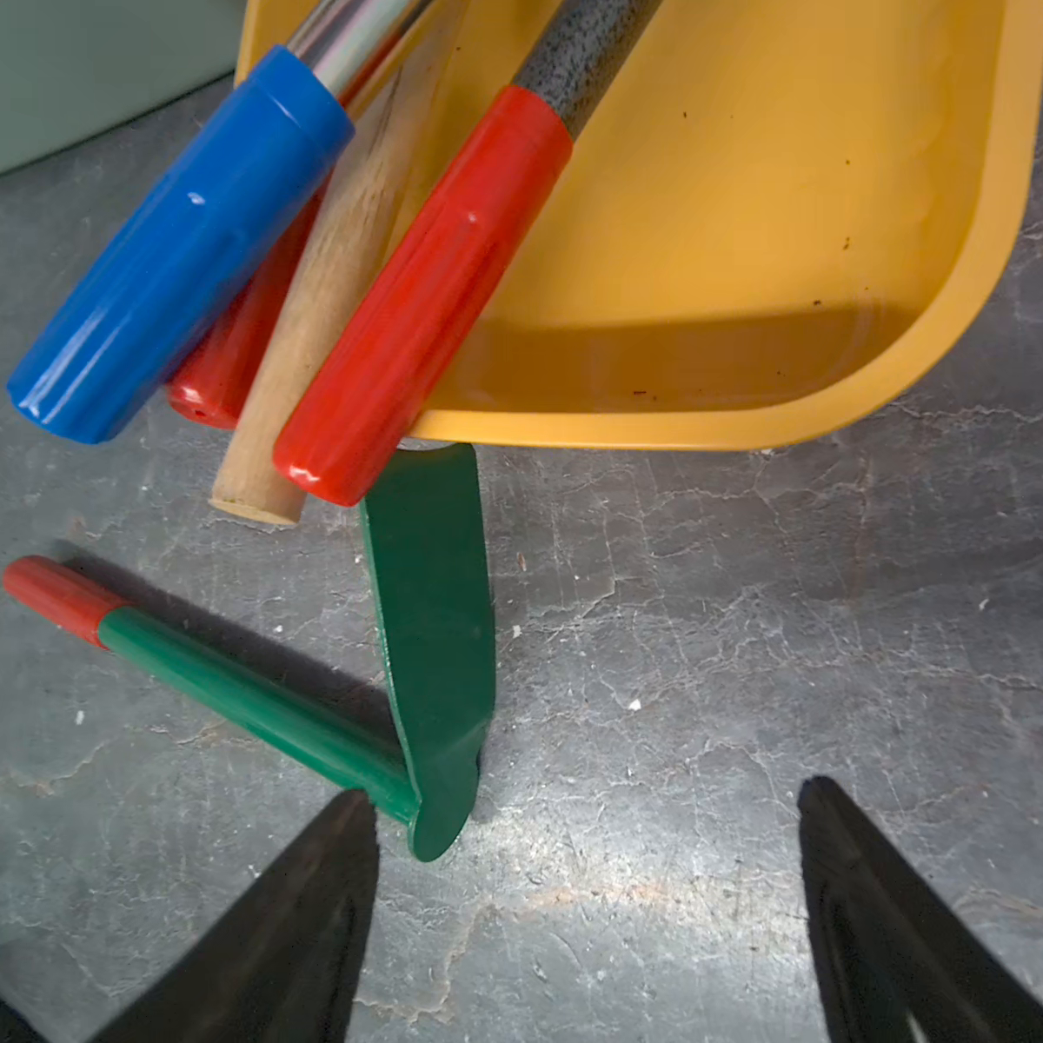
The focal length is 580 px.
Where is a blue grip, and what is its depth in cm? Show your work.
Position in the image: (197, 236)
Edges: (45, 429), (320, 83)
Span in the image = sqrt((320 - 45)^2 + (429 - 83)^2) = 442 px
Physical span ≈ 11.1 cm
Distance from the camera = focal length * physical span / span in the image = 580 * 11.1 / 442 = 14.6 cm
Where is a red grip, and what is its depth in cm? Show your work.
Position in the image: (417, 313)
Edges: (306, 490), (549, 107)
Span in the image = sqrt((549 - 306)^2 + (490 - 107)^2) = 454 px
Physical span ≈ 11.4 cm
Distance from the camera = focal length * physical span / span in the image = 580 * 11.4 / 454 = 14.6 cm
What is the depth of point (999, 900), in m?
0.16
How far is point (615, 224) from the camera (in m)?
0.22
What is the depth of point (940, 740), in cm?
16.7
